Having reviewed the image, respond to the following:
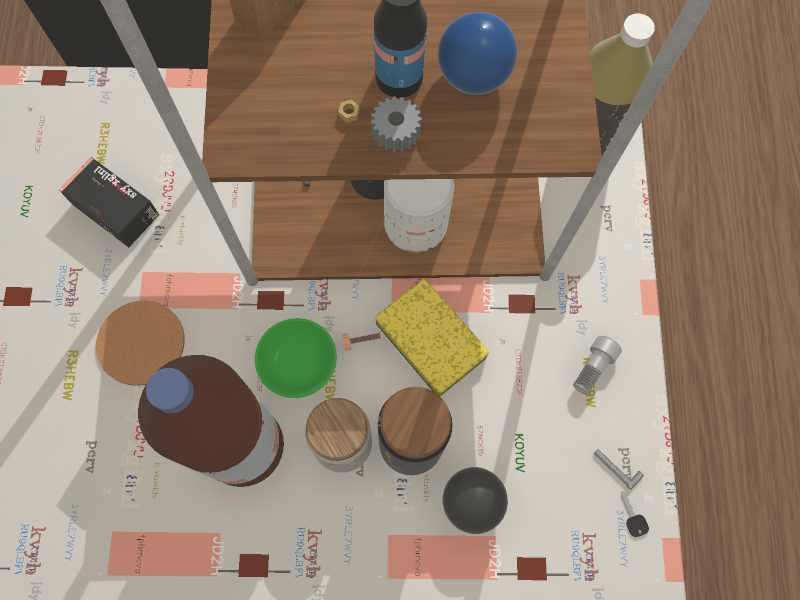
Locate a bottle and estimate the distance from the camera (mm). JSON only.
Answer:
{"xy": [210, 421], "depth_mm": 604}

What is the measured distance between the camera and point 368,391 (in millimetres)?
880

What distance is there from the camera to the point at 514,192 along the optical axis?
947 mm

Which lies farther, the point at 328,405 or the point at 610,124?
the point at 610,124

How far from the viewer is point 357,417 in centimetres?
76.3

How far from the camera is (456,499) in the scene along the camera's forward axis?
0.79m

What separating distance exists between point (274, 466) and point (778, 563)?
1.21m

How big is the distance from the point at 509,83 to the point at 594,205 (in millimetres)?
300

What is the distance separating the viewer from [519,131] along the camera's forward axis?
68.4 cm

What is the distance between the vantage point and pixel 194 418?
0.59 m

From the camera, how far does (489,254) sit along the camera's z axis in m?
0.92

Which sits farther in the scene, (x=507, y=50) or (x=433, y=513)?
(x=433, y=513)

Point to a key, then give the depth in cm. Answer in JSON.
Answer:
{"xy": [634, 519], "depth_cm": 83.9}

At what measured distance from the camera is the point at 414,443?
71.5 cm

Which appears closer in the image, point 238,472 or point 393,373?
point 238,472

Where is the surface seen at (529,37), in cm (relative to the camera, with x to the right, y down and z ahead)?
(11.6, -23.6, 71.3)

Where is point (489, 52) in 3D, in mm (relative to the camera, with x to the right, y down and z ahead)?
(72, -199, 636)

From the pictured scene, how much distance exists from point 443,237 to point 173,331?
32.6cm

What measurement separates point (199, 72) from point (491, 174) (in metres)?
0.50
